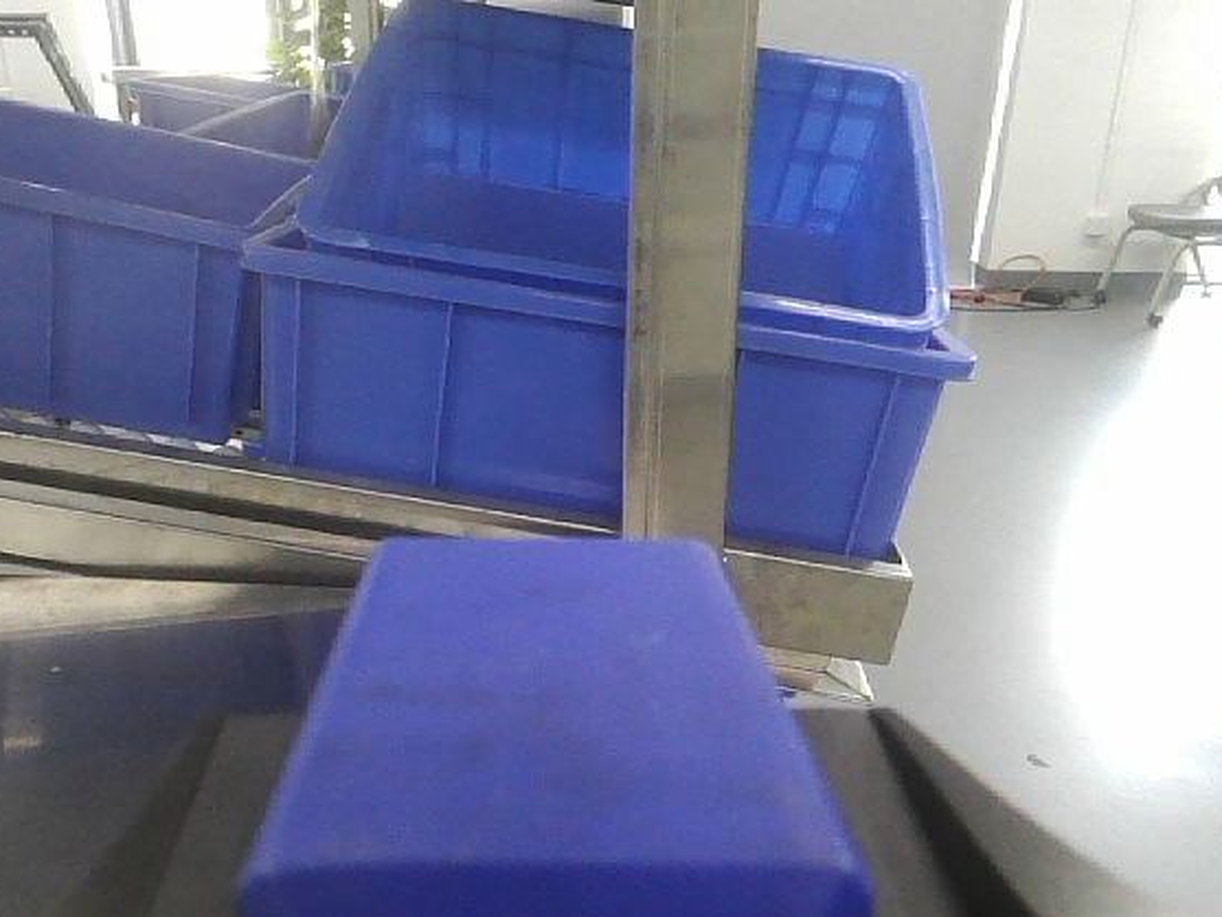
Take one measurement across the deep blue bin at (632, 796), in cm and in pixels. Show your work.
Real span ≈ 3.9 cm
Edges: (275, 796), (830, 796)
Span in pixels = 830 - 275 = 555 px
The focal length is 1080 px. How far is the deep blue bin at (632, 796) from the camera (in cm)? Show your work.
Depth = focal length · real span / span in pixels = 1080 · 3.9 / 555 = 7.6 cm
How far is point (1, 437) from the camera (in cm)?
73.3
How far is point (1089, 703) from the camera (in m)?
1.963
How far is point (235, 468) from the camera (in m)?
0.730
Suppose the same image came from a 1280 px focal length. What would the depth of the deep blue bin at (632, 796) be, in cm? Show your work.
Depth = focal length · real span / span in pixels = 1280 · 3.9 / 555 = 9.0 cm
